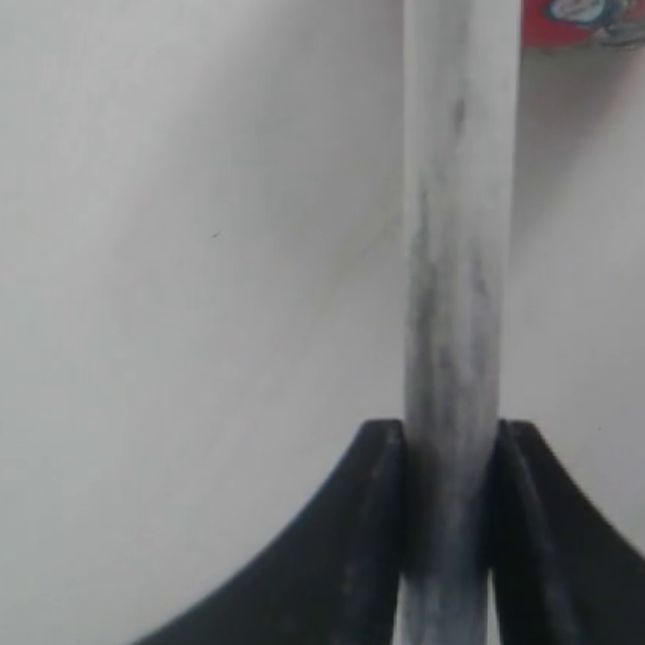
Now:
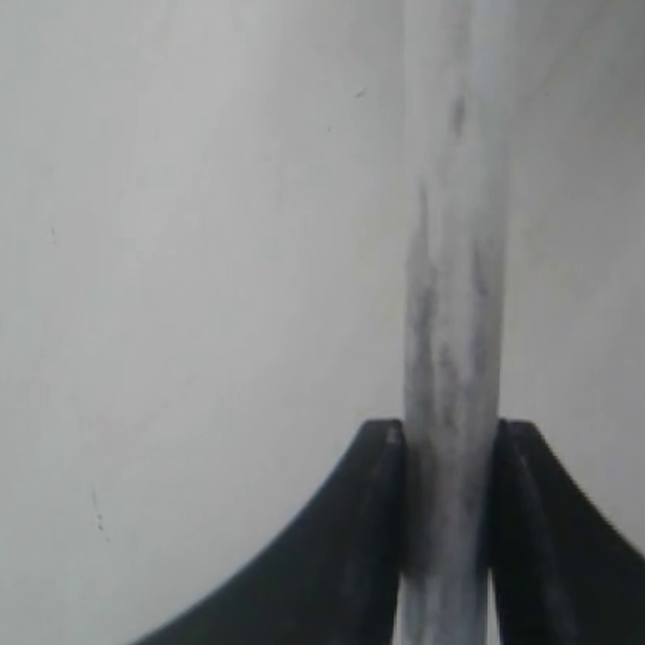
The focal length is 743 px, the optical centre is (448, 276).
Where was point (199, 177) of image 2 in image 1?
[43, 291]
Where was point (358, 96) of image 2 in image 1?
[209, 231]
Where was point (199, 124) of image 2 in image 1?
[52, 243]
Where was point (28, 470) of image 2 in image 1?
out of view
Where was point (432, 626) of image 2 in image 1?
moved
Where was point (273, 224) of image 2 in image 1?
[110, 340]
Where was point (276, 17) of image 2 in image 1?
[143, 157]
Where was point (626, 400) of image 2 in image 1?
hidden
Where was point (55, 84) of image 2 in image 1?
out of view
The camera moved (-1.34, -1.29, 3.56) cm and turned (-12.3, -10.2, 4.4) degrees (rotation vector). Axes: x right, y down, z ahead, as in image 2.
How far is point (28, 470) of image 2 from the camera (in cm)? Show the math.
Match in image 1: out of view, so can't triangulate
Depth: about 33.8 cm
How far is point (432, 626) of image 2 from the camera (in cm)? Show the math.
Match in image 1: it moved, so can't triangulate
Depth: about 10.3 cm
